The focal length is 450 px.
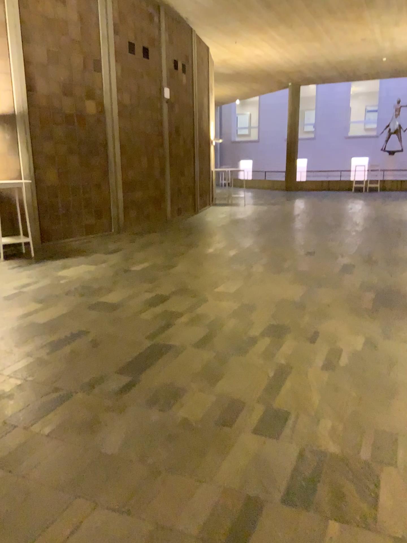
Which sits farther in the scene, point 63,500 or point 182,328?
point 182,328

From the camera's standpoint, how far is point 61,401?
9.24 feet

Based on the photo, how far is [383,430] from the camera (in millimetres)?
2457

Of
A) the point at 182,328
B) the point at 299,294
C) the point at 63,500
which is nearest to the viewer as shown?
the point at 63,500

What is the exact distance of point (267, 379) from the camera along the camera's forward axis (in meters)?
3.05

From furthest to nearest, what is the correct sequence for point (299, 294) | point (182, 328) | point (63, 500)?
point (299, 294), point (182, 328), point (63, 500)

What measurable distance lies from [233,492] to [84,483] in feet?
2.24

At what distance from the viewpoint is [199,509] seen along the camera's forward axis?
1918 millimetres

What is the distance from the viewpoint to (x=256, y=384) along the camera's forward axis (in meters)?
2.99

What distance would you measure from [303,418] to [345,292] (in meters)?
2.60

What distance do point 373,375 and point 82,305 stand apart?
113 inches

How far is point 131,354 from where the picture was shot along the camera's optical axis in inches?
137

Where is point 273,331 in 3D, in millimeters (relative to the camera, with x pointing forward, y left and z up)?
(3914, -614, -567)

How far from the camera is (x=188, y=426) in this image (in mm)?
2531

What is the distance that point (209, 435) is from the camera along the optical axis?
8.02ft

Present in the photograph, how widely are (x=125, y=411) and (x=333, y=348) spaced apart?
173 cm

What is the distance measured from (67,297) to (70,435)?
104 inches

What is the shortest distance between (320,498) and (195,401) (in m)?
1.02

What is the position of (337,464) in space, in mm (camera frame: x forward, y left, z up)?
(2184, -651, -963)

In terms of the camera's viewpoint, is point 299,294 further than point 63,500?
Yes

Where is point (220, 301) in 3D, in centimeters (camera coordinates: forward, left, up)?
(472, -19, -37)

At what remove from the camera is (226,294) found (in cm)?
492
